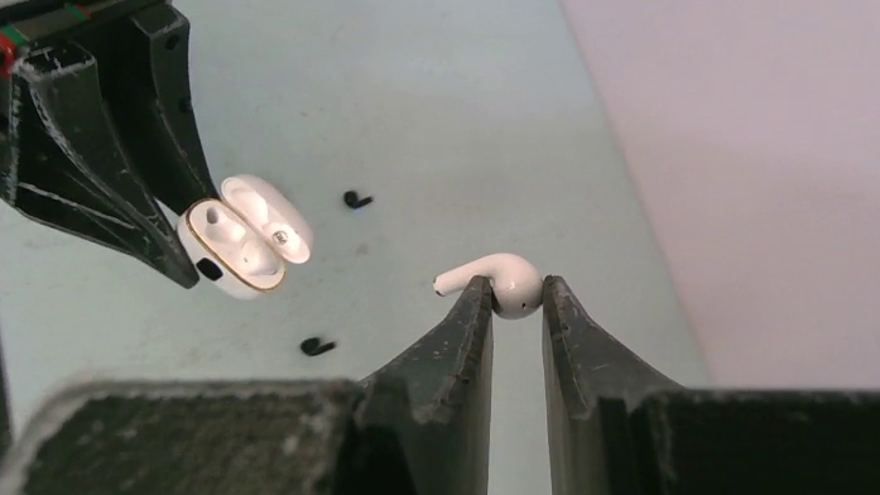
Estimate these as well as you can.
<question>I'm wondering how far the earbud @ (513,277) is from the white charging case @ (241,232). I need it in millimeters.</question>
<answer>~174mm</answer>
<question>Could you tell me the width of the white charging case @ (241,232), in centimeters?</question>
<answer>~5.2cm</answer>
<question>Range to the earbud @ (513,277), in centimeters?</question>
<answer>~14.1cm</answer>
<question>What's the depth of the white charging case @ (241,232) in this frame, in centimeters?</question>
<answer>~25.6cm</answer>
